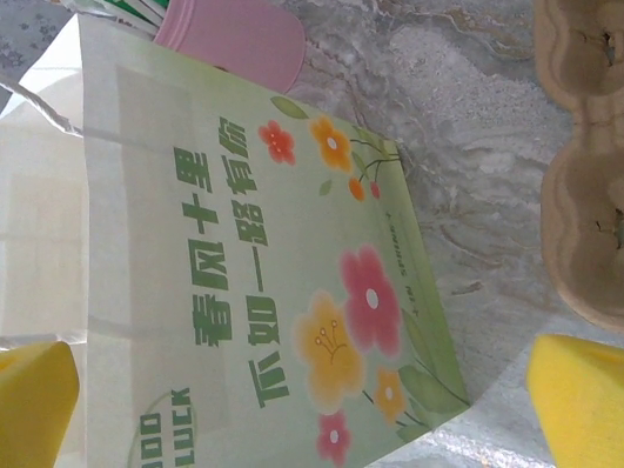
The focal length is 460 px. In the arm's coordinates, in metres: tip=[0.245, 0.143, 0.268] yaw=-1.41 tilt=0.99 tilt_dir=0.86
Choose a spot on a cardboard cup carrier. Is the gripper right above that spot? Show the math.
Cardboard cup carrier: at (608, 138)
Spot straight below the gripper: (577, 321)
Gap right in the picture ≈ 0.027 m
Gap up in the picture ≈ 0.093 m
Picture right, in the arm's axes = (cos(yaw), sin(yaw)) = (cos(-1.41), sin(-1.41)) = (0.160, -0.987)
Picture up, in the arm's axes = (-sin(yaw), cos(yaw)) = (0.987, 0.160)
Move = gap right × picture right + gap up × picture up = 0.027 × (0.160, -0.987) + 0.093 × (0.987, 0.160) = (0.096, -0.012) m
Goal = tip + move = (0.245, 0.143) + (0.096, -0.012) = (0.341, 0.131) m
Length of the move = √(0.096² + (-0.012)²) = 0.097 m
Lined up (within 0.02 m)? 0.097 ≥ 0.02, so no
